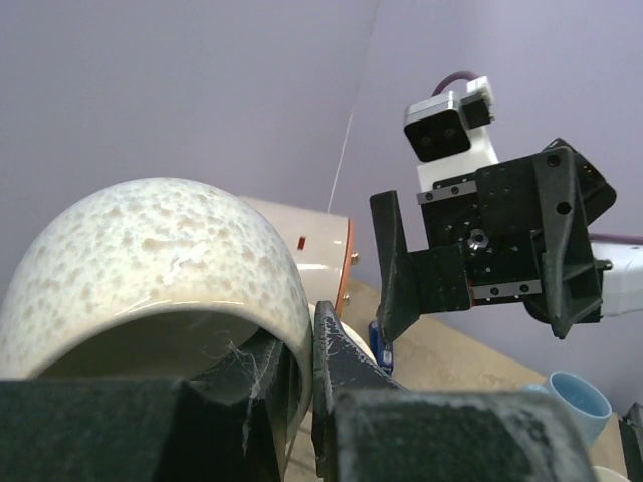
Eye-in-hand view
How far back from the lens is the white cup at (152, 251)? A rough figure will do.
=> 90 millimeters or so.
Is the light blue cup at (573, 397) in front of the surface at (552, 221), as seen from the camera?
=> no
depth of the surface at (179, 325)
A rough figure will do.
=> About 142 millimeters.
